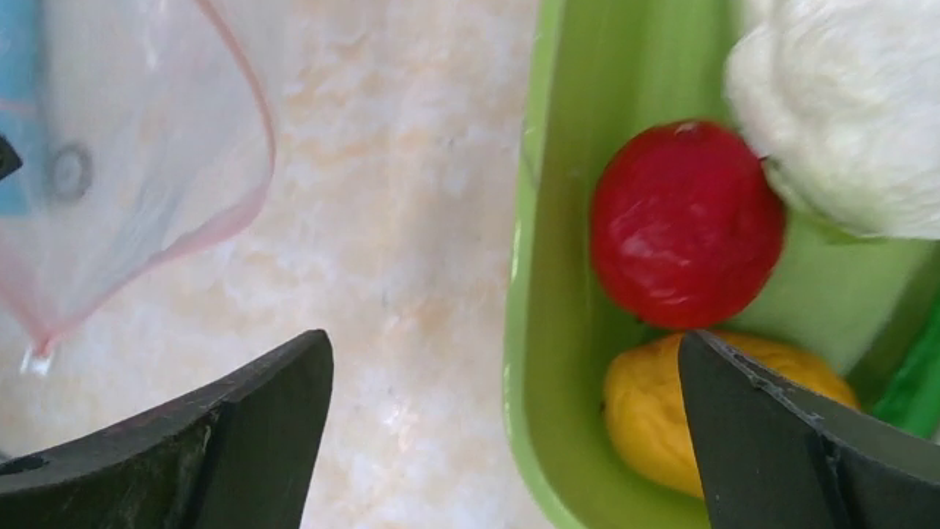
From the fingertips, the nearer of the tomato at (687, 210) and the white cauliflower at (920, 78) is the tomato.
